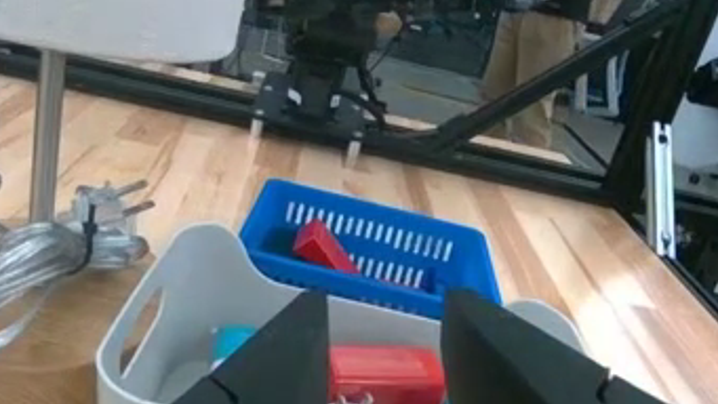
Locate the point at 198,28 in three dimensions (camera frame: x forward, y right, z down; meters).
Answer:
(0.256, -0.061, -0.066)

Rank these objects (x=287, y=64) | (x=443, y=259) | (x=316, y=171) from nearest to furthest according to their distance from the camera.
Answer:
(x=443, y=259) → (x=316, y=171) → (x=287, y=64)

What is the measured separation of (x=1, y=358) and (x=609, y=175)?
686 mm

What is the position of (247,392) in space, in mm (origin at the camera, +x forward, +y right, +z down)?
(69, -11, 19)

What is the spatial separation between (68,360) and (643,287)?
495mm

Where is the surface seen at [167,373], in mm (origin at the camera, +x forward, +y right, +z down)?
(333, -95, 85)

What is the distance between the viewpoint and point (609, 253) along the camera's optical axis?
0.671 m

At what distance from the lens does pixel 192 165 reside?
0.621m

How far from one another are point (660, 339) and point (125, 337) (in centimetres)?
42.0

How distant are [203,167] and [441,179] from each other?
266mm

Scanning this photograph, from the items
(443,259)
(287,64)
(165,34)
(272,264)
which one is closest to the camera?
(165,34)

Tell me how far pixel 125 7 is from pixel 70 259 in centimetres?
13.5

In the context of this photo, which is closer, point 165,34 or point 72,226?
point 165,34

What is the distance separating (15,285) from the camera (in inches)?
10.58

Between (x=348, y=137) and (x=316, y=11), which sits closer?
(x=316, y=11)

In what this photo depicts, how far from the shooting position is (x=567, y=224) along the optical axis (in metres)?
0.719

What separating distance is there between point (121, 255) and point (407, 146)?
1.552 ft

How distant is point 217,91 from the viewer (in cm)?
79.1

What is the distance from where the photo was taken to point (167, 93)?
744 millimetres

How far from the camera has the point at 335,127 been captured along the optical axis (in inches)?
29.72

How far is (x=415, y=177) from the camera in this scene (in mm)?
740

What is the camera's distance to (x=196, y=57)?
0.260 meters

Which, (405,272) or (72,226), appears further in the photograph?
(405,272)
